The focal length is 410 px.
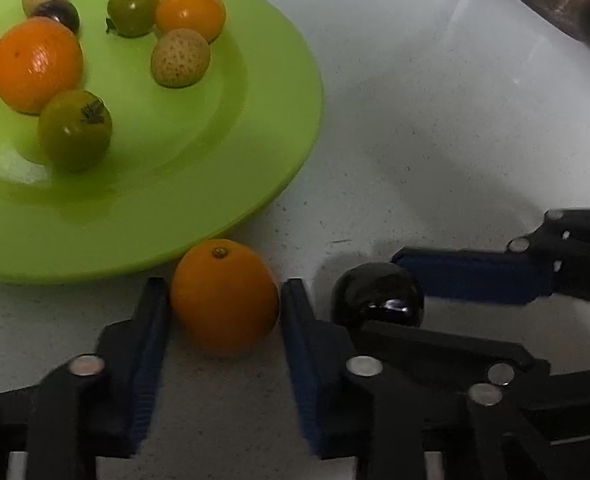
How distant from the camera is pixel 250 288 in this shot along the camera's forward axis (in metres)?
0.103

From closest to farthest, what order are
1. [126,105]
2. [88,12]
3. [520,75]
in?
[126,105] → [88,12] → [520,75]

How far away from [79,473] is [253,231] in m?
0.108

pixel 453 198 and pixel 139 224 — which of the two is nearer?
pixel 139 224

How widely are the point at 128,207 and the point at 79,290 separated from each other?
0.032 metres

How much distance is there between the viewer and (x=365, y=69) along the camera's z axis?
223 millimetres

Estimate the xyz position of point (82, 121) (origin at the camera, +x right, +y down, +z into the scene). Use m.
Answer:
(-0.069, -0.038, 0.116)

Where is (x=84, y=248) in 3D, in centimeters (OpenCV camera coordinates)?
(-6.1, 0.4, 10.8)

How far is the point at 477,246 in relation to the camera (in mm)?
176

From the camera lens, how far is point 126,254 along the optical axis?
11.0cm

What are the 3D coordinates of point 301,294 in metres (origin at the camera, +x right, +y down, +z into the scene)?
(0.002, 0.015, 0.113)

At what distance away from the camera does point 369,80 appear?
0.714ft

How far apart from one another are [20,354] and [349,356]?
9.5cm

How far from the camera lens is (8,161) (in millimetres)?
124

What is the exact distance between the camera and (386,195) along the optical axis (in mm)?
175

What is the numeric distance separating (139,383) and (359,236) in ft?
0.345

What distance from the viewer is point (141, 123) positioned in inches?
5.97

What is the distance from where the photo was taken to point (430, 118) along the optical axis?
21.5 centimetres

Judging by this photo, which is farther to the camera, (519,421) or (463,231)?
(463,231)

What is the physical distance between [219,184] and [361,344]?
70mm

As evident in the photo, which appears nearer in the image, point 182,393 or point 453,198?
point 182,393

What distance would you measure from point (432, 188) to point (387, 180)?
0.024 m

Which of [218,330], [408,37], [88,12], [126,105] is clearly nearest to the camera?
[218,330]
